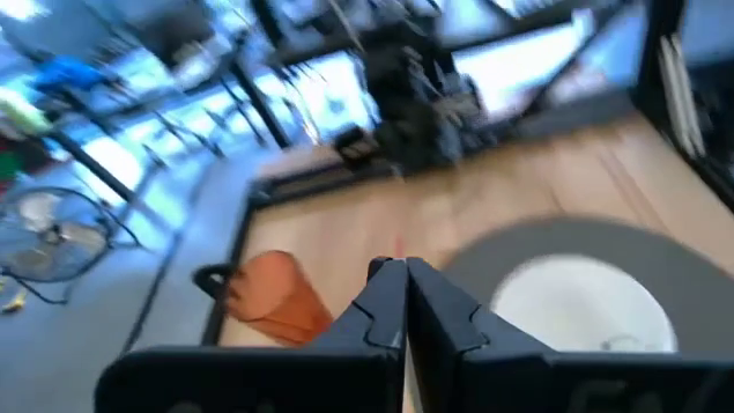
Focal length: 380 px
Which has the larger depth value, pixel (471, 208) or pixel (382, 322)?
pixel (471, 208)

Out of pixel (79, 391) and pixel (476, 204), which one is the farther away?
pixel (79, 391)

Can you tell if pixel (86, 160) is closer to the camera than pixel (139, 94)? (yes/no)
no

Find the distance between pixel (208, 230) and the camera.
around 2.42 meters

What is the true 3D distance from pixel (79, 391) to pixel (139, 94)?
around 1.57 meters

